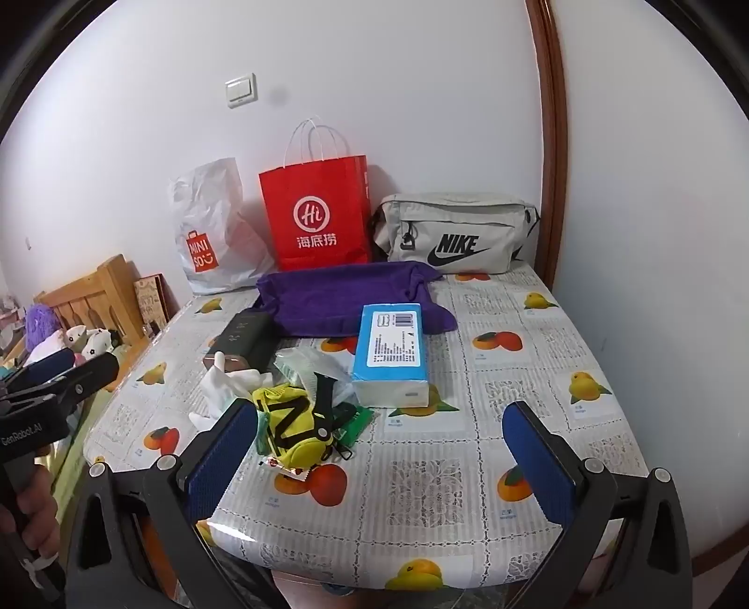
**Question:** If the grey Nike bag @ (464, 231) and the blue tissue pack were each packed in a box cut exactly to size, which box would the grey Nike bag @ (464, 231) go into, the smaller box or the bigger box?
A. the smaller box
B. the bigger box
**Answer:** B

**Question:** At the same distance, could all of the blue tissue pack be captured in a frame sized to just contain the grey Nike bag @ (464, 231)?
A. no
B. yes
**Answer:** B

